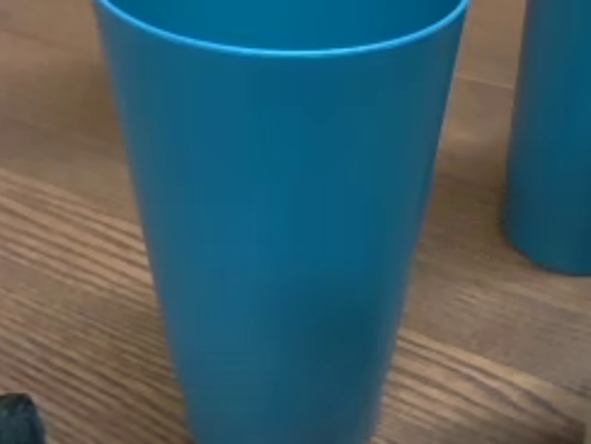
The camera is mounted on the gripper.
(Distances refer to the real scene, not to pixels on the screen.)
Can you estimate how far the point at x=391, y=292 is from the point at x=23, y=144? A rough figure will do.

The actual distance between the point at x=23, y=144 and the point at x=391, y=292 is close to 258 mm.

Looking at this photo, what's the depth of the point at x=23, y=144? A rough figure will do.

From the lens, the point at x=23, y=144 is about 419 mm away.

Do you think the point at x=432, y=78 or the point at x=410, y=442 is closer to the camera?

Comparing how far the point at x=432, y=78 and the point at x=410, y=442 are from the camera, the nearer is the point at x=432, y=78.

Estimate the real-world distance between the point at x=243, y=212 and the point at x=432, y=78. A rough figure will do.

distance from the point at x=243, y=212 to the point at x=432, y=78 is roughly 53 mm

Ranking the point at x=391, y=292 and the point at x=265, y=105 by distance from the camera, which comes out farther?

Of the point at x=391, y=292 and the point at x=265, y=105, the one sitting further away is the point at x=391, y=292.

